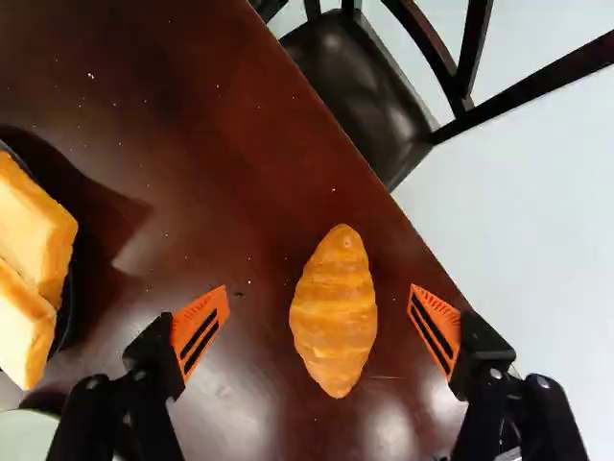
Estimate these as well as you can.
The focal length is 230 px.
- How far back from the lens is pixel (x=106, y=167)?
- around 192 millimetres
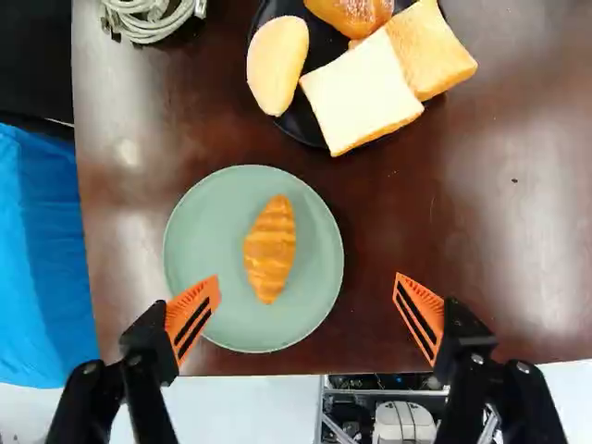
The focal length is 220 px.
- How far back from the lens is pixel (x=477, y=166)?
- around 276 millimetres
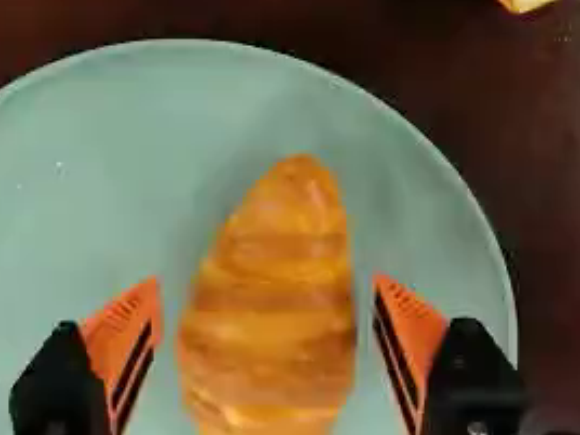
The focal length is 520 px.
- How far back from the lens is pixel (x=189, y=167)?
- around 190 millimetres
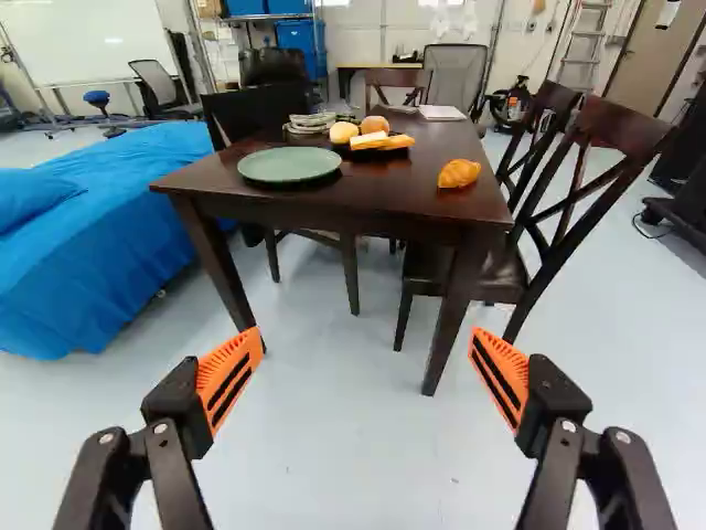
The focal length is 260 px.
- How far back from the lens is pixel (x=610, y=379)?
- around 1014 millimetres
